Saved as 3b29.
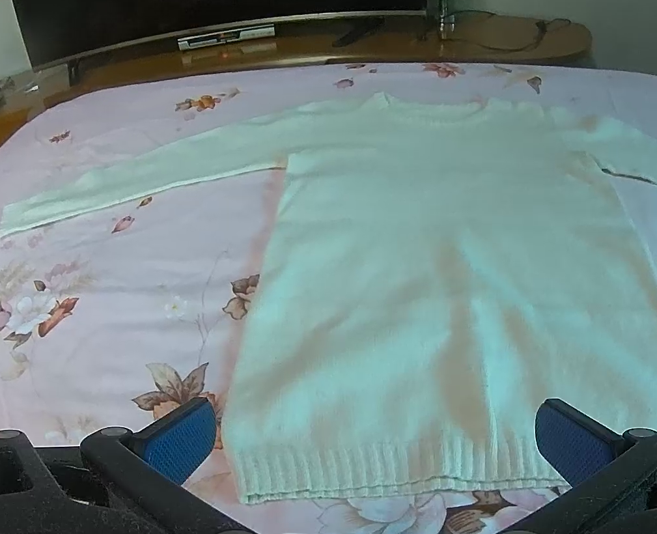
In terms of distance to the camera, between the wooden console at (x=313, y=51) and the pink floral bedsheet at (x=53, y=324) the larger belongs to the wooden console.
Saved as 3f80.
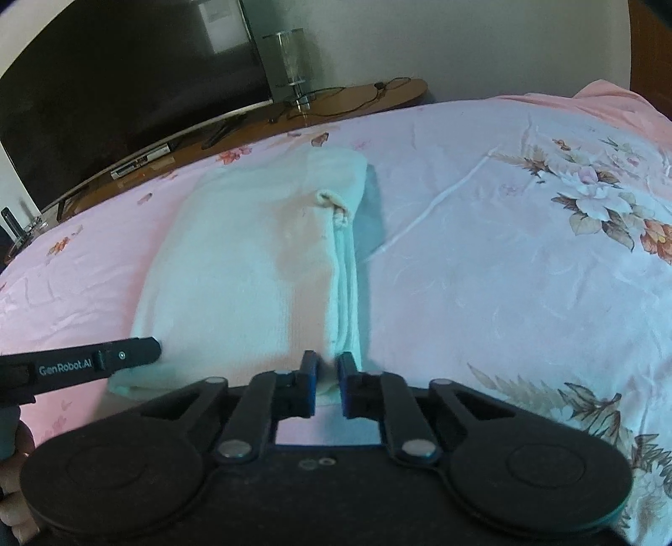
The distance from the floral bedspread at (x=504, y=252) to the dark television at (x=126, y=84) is 1123 millimeters.
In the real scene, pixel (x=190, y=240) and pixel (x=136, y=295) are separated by 95 millimeters, point to point.
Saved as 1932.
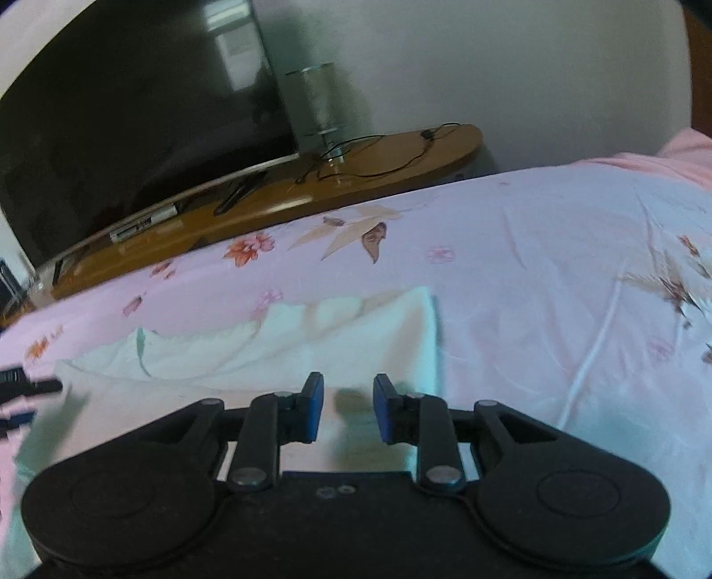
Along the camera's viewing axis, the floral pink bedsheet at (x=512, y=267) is 251 millimeters out.
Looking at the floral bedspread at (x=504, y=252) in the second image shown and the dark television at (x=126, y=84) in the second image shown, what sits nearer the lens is the floral bedspread.
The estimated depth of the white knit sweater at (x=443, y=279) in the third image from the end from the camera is 398 millimeters.
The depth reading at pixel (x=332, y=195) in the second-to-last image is 195 millimeters.
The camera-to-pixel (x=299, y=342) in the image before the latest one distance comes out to 157 millimeters.
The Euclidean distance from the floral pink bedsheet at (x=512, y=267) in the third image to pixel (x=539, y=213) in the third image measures 107 millimeters.
